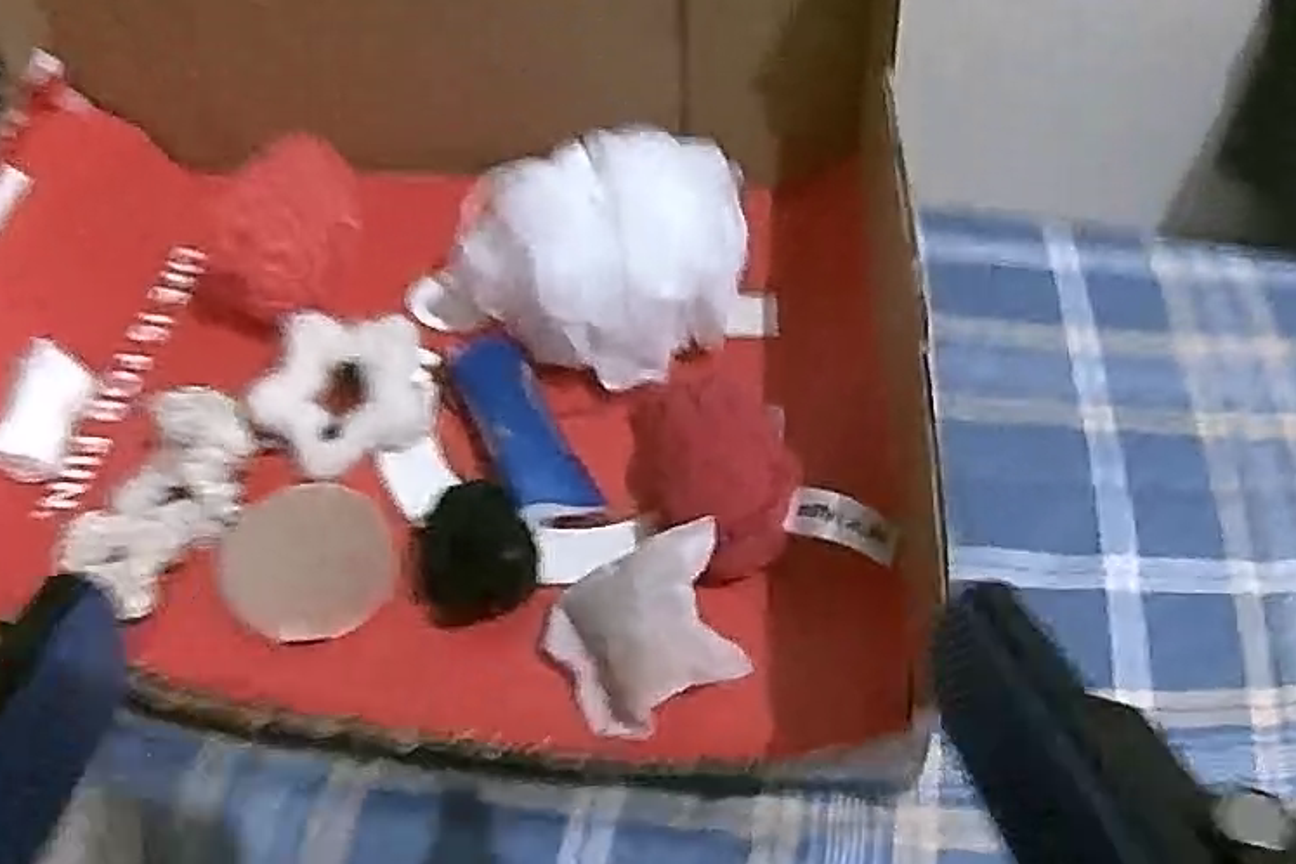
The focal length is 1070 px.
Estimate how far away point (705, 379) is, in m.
0.329
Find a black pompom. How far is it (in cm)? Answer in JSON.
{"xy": [476, 554], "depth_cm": 28.7}
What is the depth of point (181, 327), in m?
0.404
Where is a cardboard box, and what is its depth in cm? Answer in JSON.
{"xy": [427, 21], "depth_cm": 41.0}
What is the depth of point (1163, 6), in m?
1.126
